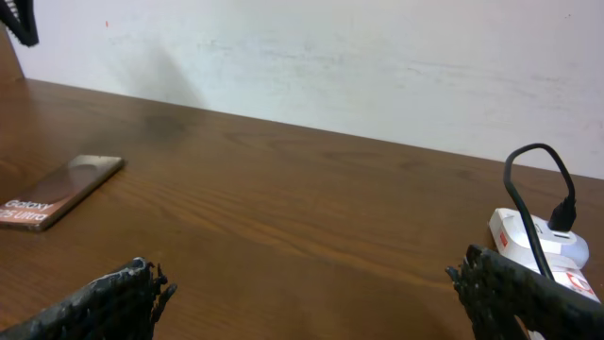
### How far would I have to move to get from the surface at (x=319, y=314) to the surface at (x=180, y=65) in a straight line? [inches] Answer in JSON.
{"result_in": 22.7}

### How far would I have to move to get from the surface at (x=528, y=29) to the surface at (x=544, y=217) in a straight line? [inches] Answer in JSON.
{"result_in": 10.8}

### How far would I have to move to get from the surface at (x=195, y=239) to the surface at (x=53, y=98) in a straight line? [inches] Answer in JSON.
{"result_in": 25.0}

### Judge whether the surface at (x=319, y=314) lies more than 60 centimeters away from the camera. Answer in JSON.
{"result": false}

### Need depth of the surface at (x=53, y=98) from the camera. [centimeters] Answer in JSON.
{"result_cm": 70.4}

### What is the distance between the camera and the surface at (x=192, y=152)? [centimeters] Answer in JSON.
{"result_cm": 50.7}

